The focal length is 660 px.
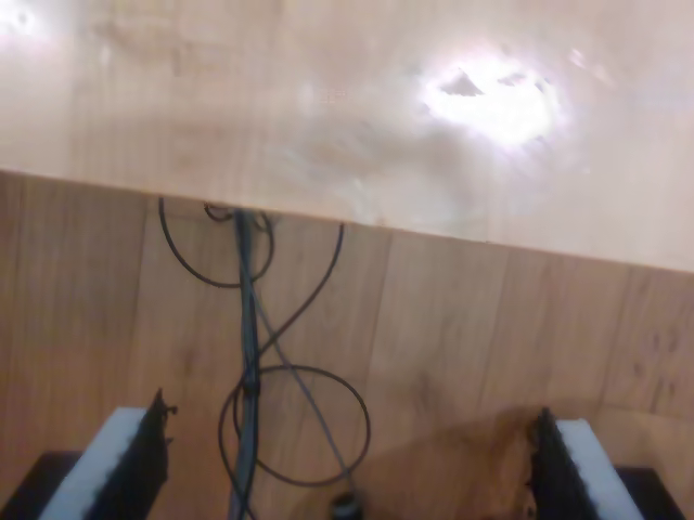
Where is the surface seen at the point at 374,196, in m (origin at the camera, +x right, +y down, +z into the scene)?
(0.009, -0.028, 0.296)

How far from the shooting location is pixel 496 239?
303mm

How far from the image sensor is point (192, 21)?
27.7 centimetres

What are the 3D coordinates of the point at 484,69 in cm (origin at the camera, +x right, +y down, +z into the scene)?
(5.5, -8.1, 28.5)

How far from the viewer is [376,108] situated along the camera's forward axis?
0.943ft

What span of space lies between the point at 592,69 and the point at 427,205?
90 millimetres

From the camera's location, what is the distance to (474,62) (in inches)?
11.21

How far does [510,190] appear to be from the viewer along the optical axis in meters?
0.297

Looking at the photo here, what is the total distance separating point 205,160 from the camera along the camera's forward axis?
0.950 feet

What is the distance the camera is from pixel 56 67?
0.279 m

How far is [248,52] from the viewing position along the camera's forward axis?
28.0 cm

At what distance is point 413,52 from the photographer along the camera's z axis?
283 mm

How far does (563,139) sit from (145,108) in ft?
0.595

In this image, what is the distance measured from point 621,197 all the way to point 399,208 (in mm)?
99

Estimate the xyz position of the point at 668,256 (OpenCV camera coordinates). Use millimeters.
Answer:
(141, -1, 299)

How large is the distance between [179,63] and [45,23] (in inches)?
2.22

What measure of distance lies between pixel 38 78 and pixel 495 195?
203 millimetres

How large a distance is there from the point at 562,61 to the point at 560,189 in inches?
2.16
